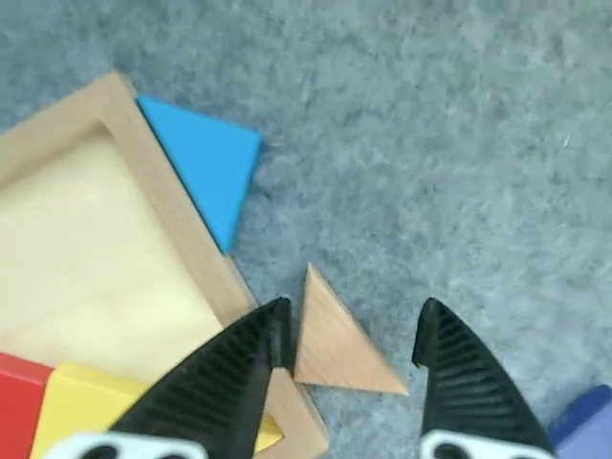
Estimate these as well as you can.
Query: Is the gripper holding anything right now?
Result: No, it looks open and empty
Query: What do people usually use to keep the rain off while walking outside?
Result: An umbrella
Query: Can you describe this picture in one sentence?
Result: An open black gripper is over a plain wooden triangle on a mottled grey surface, next to a wooden tray with red and yellow pieces in it and a blue triangle beside it.
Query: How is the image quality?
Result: Evenly lit but a little soft
Query: Tell me how far into the scene the plain wooden triangle @ (335, 344) sits, measured from the camera. Give it in mm. Answer in a sentence.
Result: It's 126 millimetres away.
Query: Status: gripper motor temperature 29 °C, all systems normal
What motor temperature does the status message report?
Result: 29 °C
